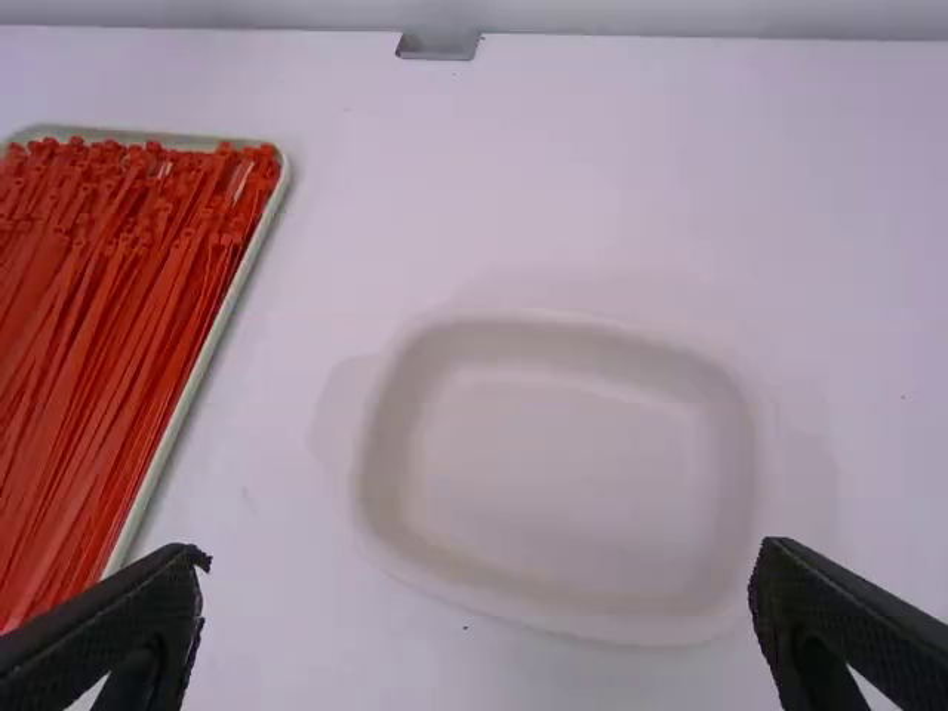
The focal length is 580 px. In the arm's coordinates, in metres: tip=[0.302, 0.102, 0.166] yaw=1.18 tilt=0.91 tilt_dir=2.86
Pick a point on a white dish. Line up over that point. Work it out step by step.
White dish: pixel (560, 470)
Spot straight below the gripper: (540, 613)
Gap right in the image: about 0.012 m
Gap up in the image: about 0.070 m
Image right, in the arm's axes = (cos(yaw), sin(yaw)) = (cos(1.18), sin(1.18)) = (0.381, 0.925)
Image up, in the arm's axes = (-sin(yaw), cos(yaw)) = (-0.925, 0.381)
Move = gap right * image right + gap up * image up = 0.012 * (0.381, 0.925) + 0.070 * (-0.925, 0.381) = (-0.060, 0.038) m
Goal = tip + move = (0.302, 0.102) + (-0.060, 0.038) = (0.242, 0.140) m
Distance to move = sqrt((-0.060)^2 + 0.038^2) = 0.071 m
Lined up to begin with (within 0.02 m)? 0.071 >= 0.02, so no
